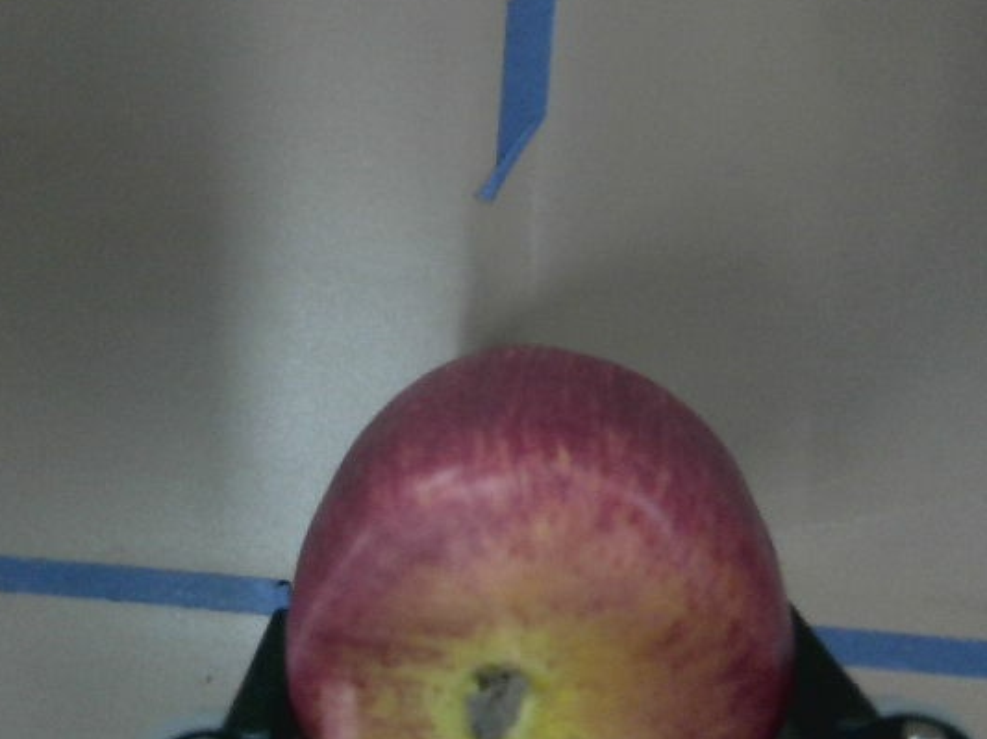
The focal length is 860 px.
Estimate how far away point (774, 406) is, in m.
0.191
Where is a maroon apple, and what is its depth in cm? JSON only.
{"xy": [537, 588], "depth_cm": 10.3}
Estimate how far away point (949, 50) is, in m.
0.172
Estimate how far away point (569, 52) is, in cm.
17.9
